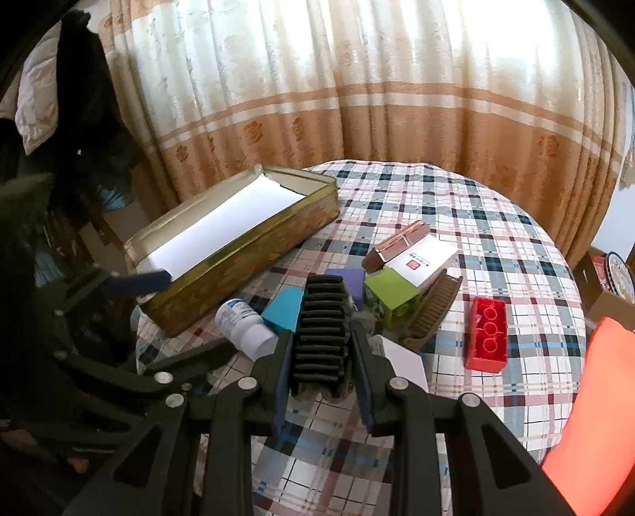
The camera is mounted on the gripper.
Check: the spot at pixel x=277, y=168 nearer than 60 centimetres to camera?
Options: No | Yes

Yes

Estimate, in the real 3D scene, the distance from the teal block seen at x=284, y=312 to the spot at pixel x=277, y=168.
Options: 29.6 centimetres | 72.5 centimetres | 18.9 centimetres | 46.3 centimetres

29.6 centimetres

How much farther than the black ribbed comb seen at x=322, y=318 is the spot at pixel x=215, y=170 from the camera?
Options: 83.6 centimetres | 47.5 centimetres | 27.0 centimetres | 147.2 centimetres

83.6 centimetres

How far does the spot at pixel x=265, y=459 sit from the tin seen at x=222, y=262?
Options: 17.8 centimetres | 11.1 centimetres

17.8 centimetres

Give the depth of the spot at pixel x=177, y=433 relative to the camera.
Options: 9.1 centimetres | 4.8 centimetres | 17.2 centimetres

4.8 centimetres

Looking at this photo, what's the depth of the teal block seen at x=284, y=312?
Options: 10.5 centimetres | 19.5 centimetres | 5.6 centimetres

19.5 centimetres

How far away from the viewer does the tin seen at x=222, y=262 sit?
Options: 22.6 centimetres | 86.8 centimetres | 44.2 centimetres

22.6 centimetres

